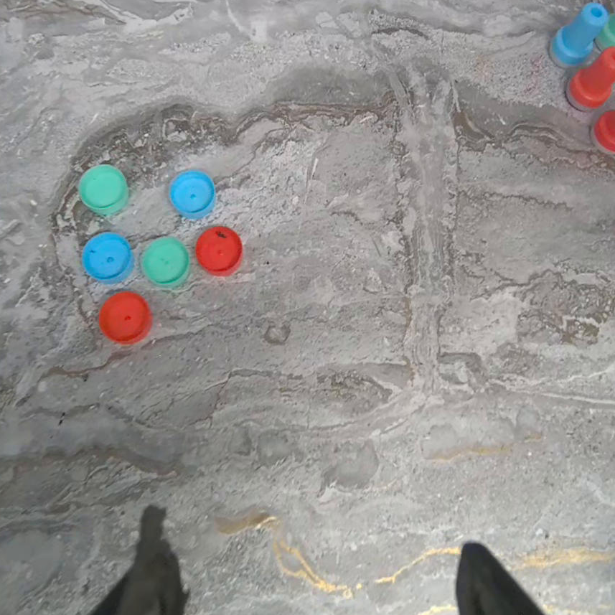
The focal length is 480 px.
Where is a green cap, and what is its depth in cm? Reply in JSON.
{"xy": [101, 182], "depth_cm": 27.9}
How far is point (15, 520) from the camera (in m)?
0.23
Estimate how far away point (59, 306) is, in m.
0.26
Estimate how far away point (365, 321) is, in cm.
27.5
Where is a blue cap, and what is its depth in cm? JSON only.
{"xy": [106, 257], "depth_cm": 26.6}
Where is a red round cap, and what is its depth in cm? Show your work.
Position in the image: (125, 313)
Edges: (116, 293), (133, 343)
Size in the image = √((133 − 116)² + (343 − 293)²) = 53 px
Real size ≈ 2.7 cm
Distance from the camera = focal length × real size / size in the image = 480 × 2.7 / 53 = 24.5 cm
